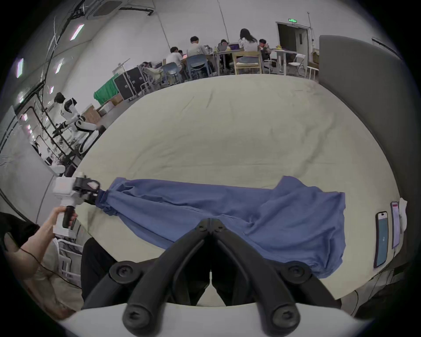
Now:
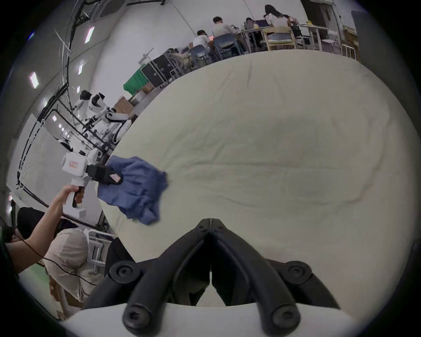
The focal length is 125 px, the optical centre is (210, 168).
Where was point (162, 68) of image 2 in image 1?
[133, 81]
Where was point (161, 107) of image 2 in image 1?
[131, 121]
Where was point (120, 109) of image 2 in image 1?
[87, 118]
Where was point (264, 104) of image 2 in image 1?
[217, 122]
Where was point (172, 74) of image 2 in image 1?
[142, 88]
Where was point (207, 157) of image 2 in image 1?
[170, 162]
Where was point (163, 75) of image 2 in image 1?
[133, 88]
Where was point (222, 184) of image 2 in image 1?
[182, 181]
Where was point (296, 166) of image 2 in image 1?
[236, 165]
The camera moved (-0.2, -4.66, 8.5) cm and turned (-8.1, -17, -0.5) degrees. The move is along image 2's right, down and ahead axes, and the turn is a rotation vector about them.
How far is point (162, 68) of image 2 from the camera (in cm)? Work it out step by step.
Same point in image 1: (133, 81)
Lens distortion: too large to triangulate
Depth ≈ 376.7 cm
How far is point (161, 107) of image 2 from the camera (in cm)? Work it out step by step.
Same point in image 1: (131, 121)
Lens distortion: too large to triangulate
Depth ≈ 75.9 cm
